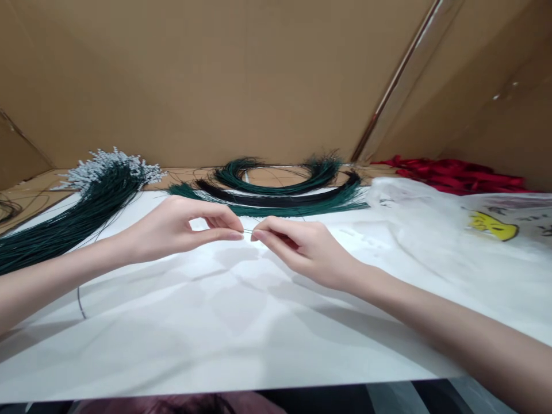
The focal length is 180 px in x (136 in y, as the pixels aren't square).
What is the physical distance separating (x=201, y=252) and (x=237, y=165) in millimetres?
346

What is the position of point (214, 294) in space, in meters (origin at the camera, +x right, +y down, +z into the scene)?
(-0.074, 0.141, 0.204)

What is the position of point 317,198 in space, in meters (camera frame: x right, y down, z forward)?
(0.088, -0.025, 0.436)

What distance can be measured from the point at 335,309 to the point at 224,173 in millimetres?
420

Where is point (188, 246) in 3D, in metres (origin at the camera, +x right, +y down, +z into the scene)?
(-0.078, 0.047, 0.147)

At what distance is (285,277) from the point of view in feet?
0.803

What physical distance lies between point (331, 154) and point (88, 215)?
2.027 feet

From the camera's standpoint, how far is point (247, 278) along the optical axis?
0.765ft

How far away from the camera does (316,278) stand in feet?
0.563

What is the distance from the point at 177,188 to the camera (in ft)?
1.359

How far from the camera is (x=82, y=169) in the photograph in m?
0.360

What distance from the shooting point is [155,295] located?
19.1 cm

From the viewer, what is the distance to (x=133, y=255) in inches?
5.06

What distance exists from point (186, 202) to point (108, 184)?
0.357 meters

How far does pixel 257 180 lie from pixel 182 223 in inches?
14.77

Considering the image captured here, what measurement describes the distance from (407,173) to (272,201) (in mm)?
433

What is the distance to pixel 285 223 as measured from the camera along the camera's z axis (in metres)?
0.181

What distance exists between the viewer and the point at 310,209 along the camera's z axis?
1.273 feet
